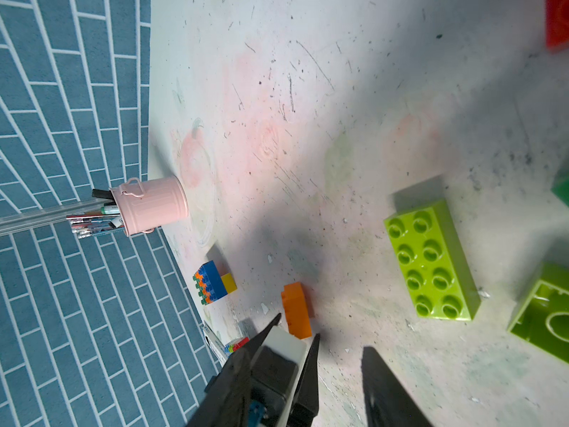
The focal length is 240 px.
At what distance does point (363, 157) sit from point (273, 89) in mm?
117

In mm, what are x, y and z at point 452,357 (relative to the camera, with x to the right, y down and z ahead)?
(118, 94, 158)

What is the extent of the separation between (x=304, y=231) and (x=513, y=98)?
0.18 meters

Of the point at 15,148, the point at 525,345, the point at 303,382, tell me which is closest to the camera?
the point at 525,345

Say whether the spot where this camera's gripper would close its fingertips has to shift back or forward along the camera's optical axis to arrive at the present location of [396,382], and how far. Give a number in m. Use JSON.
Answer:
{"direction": "back", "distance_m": 0.020}

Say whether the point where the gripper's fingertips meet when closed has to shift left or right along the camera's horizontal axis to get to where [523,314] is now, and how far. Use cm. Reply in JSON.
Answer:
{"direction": "right", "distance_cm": 10.6}

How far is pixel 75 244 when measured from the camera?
0.84 meters

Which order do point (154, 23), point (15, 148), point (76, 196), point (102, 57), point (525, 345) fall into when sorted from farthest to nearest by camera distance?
1. point (76, 196)
2. point (15, 148)
3. point (102, 57)
4. point (154, 23)
5. point (525, 345)

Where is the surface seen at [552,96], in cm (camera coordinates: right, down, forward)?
(11.3, -4.6, 9.5)

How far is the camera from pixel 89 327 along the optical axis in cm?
79.2

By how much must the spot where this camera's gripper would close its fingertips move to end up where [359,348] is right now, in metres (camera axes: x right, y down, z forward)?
(0.069, 0.072, 0.138)

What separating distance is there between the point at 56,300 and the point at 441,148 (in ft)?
3.46

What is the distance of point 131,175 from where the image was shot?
865mm

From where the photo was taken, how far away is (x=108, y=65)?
0.51m

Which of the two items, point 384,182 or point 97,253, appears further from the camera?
point 97,253

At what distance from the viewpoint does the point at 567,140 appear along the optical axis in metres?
0.09

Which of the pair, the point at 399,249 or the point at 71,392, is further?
the point at 71,392

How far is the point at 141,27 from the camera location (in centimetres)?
46.4

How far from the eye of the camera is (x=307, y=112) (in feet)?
0.68

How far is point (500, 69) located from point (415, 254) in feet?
0.31

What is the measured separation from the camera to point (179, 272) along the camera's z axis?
3.173 ft

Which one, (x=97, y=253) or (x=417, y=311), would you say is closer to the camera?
(x=417, y=311)

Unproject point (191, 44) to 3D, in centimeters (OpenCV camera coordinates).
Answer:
(-12.8, -21.9, 35.1)

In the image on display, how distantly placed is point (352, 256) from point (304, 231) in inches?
2.40

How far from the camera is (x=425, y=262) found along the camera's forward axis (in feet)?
0.45

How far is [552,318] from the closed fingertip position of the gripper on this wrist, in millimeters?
113
